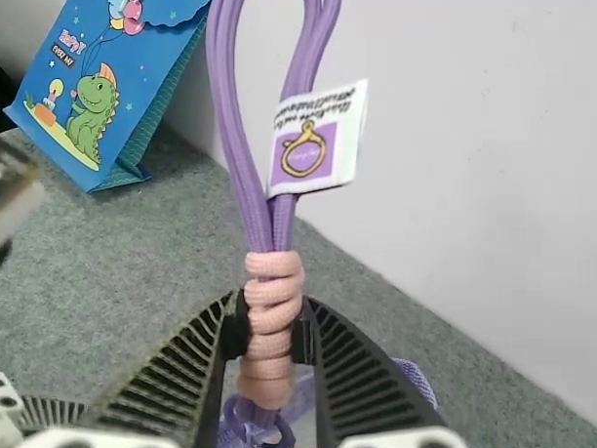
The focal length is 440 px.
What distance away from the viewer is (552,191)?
35.2 centimetres

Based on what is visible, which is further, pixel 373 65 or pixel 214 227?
pixel 214 227

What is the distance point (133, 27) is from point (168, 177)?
0.175m

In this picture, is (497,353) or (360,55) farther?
(497,353)

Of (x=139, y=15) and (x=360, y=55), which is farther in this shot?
(x=139, y=15)

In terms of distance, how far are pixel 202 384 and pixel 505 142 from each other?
1.119 ft

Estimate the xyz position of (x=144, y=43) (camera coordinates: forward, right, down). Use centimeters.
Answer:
(49.7, -17.2, -20.2)

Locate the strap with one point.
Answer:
[240, 138]

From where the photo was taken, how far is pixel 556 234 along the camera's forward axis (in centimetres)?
36.5

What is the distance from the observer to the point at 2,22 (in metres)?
0.794

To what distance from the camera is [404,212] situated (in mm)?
451

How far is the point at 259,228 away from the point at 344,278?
38.5cm

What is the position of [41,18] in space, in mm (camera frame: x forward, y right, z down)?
(701, -407, -326)

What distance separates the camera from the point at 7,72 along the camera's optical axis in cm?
85.4

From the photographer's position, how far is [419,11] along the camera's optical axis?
35.7 centimetres

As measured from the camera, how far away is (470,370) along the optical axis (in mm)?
441

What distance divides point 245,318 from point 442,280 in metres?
0.380

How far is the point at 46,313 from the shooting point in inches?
16.06
